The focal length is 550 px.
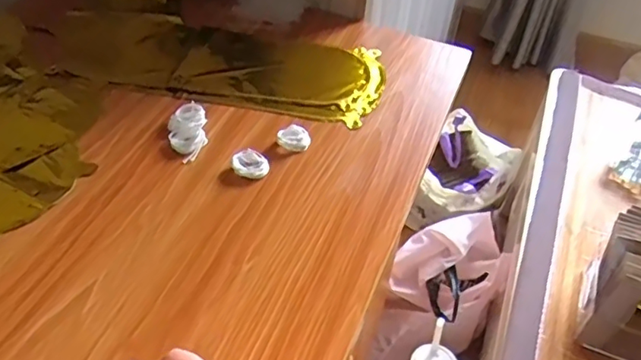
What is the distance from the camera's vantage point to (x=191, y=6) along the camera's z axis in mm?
741

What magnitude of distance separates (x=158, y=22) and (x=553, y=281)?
68.3cm

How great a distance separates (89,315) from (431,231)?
0.830 meters

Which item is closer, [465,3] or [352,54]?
[352,54]

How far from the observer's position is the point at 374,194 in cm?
50.3

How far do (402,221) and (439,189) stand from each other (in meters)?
0.822

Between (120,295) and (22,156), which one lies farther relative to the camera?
(22,156)

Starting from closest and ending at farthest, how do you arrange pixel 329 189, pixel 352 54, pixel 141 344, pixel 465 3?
pixel 141 344, pixel 329 189, pixel 352 54, pixel 465 3

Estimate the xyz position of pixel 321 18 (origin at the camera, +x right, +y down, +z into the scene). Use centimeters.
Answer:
(0.1, -20.3, 69.8)

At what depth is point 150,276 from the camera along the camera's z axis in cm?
43.1

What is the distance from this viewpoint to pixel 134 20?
663 millimetres

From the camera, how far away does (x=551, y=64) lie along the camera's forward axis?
2.110 metres

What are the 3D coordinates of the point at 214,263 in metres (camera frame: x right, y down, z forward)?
(-0.085, 0.067, 0.444)

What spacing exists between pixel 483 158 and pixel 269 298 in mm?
1075

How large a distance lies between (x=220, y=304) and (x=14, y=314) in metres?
0.147

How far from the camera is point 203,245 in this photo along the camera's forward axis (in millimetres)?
455

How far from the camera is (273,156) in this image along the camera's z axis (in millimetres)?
529

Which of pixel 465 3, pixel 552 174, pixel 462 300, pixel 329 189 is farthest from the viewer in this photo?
pixel 465 3

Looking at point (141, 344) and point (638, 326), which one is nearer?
point (141, 344)

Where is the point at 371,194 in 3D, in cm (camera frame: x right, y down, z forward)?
(4.7, 1.3, 50.4)

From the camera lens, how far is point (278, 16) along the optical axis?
717 mm

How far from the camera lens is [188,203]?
483 mm

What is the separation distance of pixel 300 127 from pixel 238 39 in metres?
0.189
